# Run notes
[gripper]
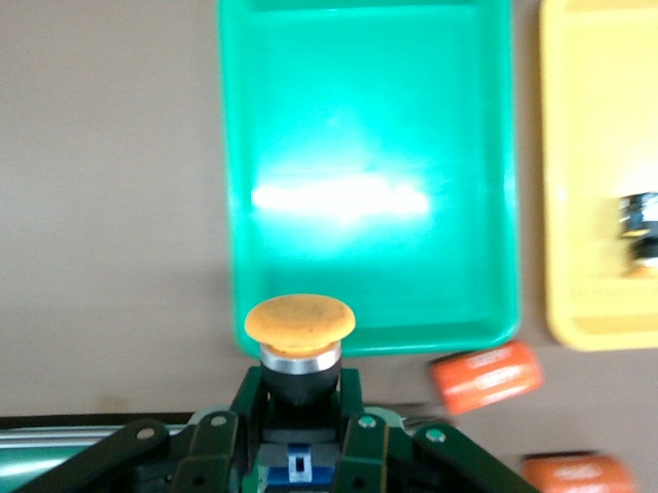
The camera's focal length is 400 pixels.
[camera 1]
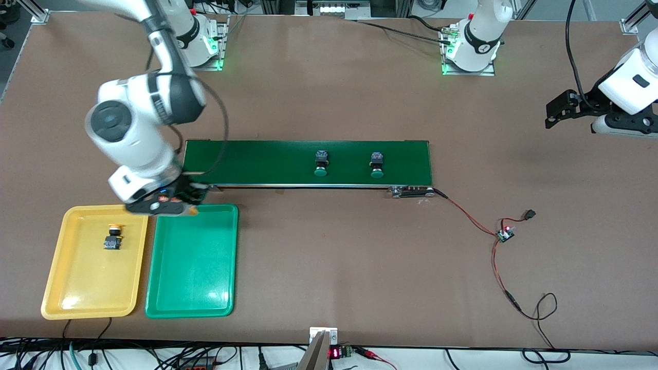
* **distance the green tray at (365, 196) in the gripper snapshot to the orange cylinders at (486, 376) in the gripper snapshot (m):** 0.192
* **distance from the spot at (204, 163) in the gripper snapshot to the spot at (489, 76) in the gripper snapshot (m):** 0.270
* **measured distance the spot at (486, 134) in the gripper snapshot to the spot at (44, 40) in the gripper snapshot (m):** 0.409
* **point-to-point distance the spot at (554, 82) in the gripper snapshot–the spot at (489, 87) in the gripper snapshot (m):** 0.052
